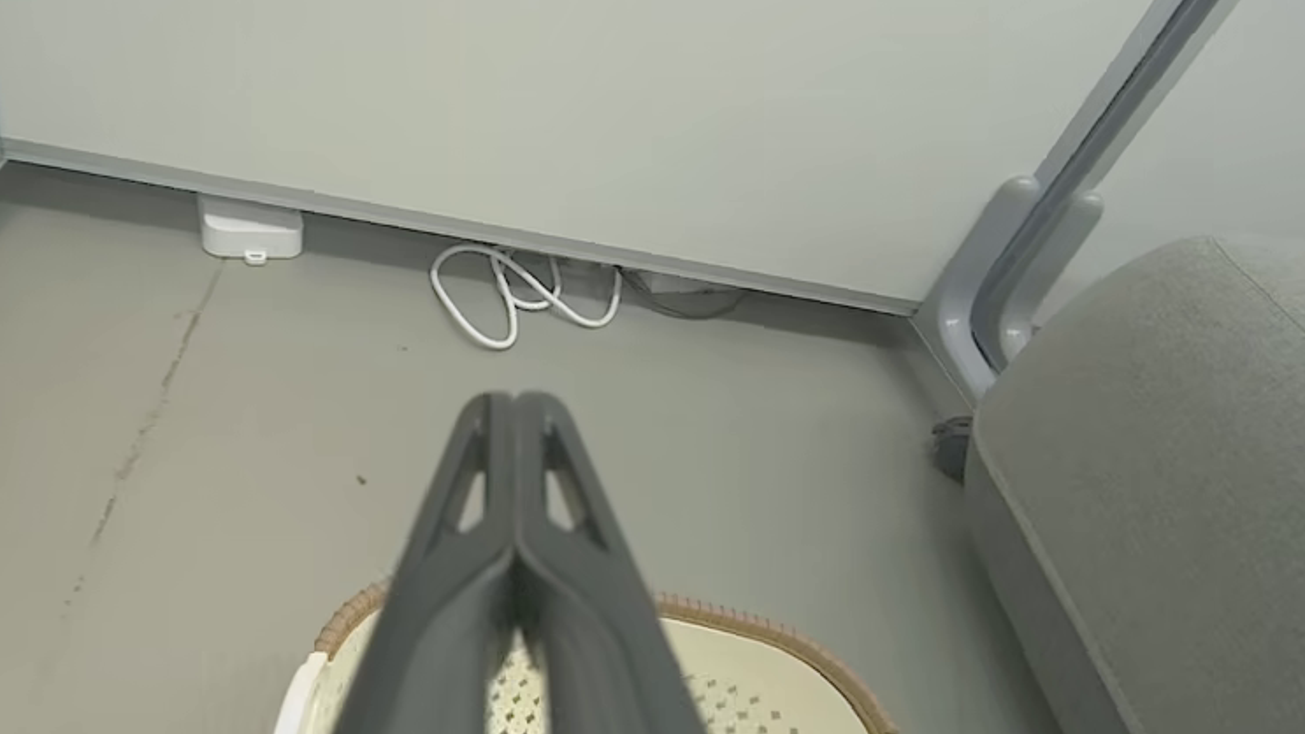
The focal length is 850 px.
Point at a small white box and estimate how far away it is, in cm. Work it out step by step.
Pixel: (253, 232)
Edges: (202, 225), (300, 241)
Apparent size = √((300 - 202)² + (241 - 225)²) = 99 px
True size ≈ 9.1 cm
Depth = focal length × true size / apparent size = 850 × 9.1 / 99 = 78.1 cm
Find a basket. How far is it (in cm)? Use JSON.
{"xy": [793, 715], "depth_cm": 45.1}
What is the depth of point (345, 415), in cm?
69.6
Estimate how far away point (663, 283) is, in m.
0.927
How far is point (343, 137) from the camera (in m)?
0.750
